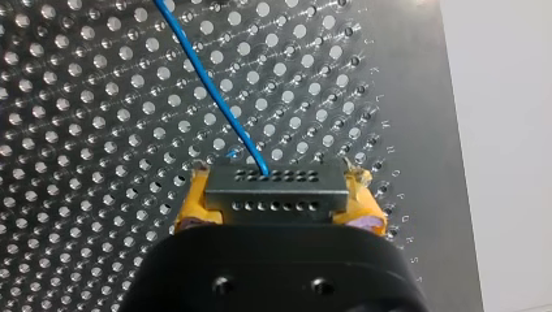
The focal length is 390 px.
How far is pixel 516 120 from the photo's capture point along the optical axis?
0.942 ft

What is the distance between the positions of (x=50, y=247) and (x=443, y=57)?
1.128 ft

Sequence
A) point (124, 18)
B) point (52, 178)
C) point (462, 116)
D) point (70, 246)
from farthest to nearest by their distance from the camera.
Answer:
point (70, 246) → point (52, 178) → point (462, 116) → point (124, 18)

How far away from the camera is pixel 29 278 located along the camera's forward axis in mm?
343

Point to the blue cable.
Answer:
[206, 81]

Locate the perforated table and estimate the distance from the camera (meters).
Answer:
(78, 195), 0.313 meters

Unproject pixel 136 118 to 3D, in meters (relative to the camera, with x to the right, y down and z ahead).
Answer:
(-0.103, -0.031, 0.290)

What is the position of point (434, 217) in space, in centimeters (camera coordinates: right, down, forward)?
(12.6, 4.5, 30.9)

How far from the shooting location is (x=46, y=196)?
0.32 meters

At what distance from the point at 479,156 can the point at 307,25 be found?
16.4 centimetres

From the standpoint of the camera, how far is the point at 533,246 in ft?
1.06

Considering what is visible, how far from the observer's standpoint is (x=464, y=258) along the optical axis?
32.1cm

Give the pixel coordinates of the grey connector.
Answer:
[275, 186]

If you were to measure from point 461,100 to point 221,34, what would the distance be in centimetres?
17.7

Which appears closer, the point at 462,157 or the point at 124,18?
the point at 124,18

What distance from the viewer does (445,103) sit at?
0.28 metres

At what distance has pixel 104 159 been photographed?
0.990ft

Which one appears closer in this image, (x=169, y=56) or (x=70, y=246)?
(x=169, y=56)

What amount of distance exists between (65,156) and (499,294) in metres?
0.38

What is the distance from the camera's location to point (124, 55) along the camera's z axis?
0.900 ft
